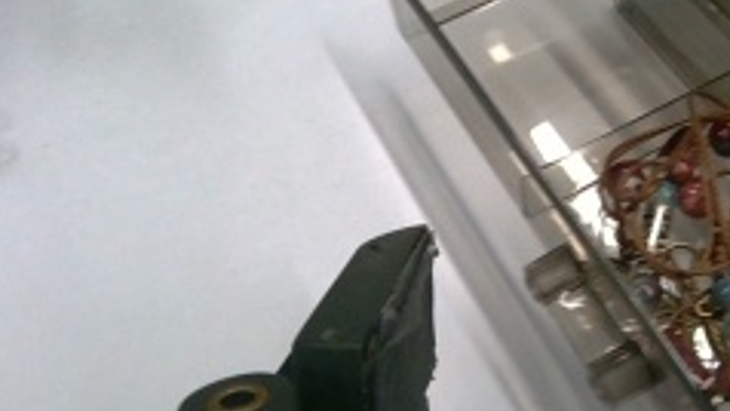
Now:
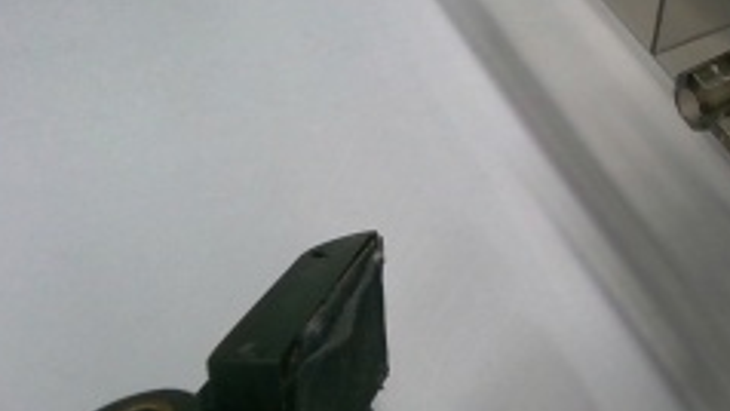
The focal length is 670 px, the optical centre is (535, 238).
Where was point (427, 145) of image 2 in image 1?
[412, 220]
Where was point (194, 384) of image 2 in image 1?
out of view
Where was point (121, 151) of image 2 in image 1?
[159, 226]
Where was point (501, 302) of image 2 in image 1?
[471, 352]
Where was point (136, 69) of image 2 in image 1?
[167, 152]
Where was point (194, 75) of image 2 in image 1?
[217, 157]
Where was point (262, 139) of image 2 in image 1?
[276, 215]
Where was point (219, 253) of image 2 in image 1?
[245, 313]
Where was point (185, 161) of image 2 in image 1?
[213, 234]
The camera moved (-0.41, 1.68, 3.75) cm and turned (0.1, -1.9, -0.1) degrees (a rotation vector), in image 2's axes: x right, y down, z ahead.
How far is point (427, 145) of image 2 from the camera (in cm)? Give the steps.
Match in image 1: (412, 220)
Lens distortion: small
Corrected for the turn = (412, 220) rotated by (-0.1, 1.9, 0.1) degrees = (435, 221)
Shift in y = 221 - 145 = 76 px
Pixels from centre = 221 - 238 = -17 px
Depth = (focal length · move down - pixels from centre · move ahead) / shift = (670 · 1.68 - (-17) · 3.75) / 76 = (1125.6 - (-63.75)) / 76 = 1189.35 / 76 = 15.6 cm
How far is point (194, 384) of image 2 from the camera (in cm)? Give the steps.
Match in image 1: out of view, so can't triangulate
Depth by eye ≈ 12.4 cm
